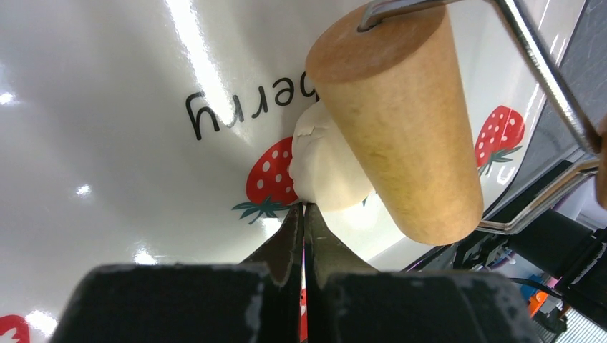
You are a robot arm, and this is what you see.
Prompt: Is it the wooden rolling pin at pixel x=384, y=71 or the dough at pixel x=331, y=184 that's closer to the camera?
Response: The wooden rolling pin.

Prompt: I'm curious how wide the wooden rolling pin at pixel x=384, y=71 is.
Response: About 0.036 meters.

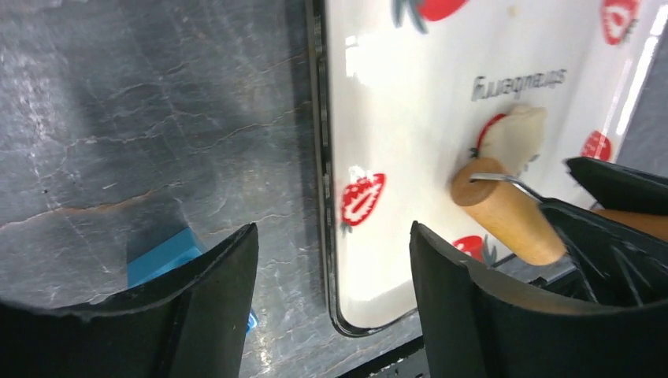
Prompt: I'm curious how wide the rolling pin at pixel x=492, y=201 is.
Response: About 0.035 meters.

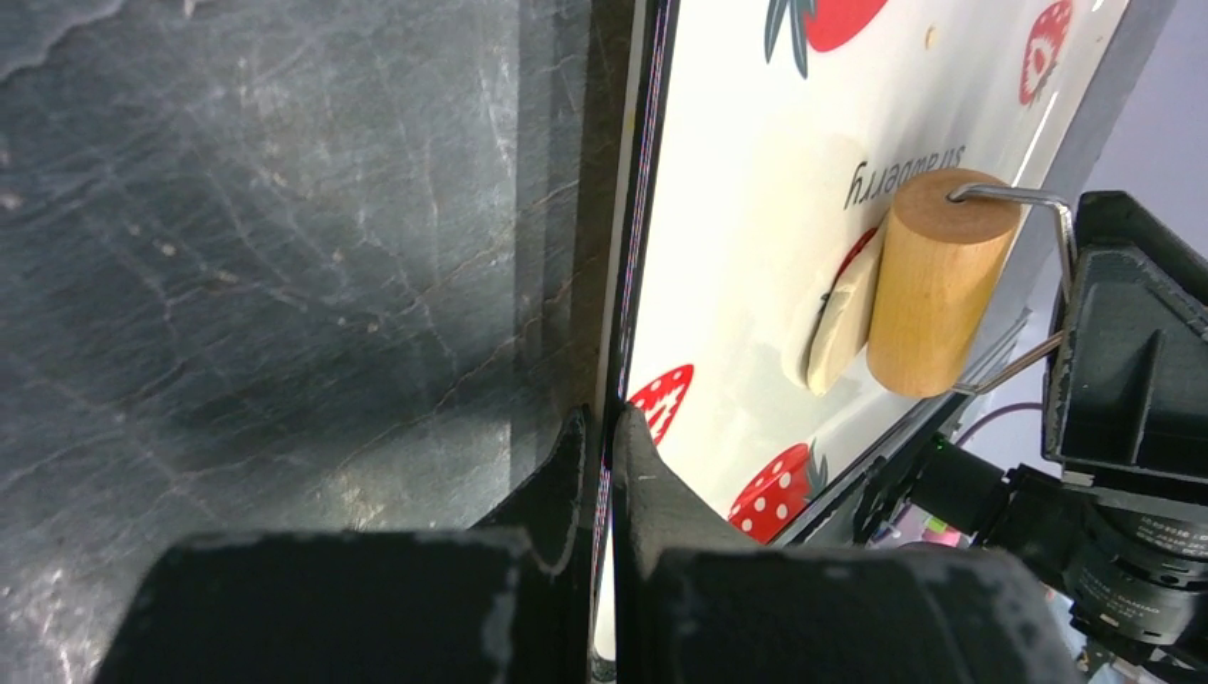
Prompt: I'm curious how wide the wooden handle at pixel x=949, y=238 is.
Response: About 0.039 meters.

